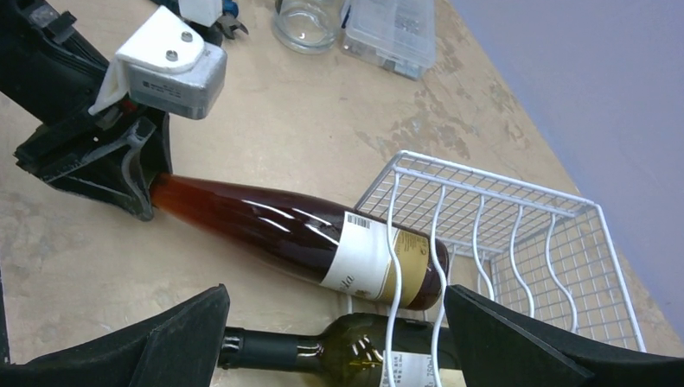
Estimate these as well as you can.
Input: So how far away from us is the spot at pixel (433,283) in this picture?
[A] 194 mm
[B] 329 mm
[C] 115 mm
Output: B
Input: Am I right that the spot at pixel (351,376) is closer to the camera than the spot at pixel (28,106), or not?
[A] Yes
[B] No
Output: B
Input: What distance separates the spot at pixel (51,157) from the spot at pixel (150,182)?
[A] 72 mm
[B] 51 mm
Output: A
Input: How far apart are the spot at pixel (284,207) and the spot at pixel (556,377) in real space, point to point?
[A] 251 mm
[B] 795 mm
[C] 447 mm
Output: A
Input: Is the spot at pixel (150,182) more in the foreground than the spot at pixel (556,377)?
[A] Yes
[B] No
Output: B
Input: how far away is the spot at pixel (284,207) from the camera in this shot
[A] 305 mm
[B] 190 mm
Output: A
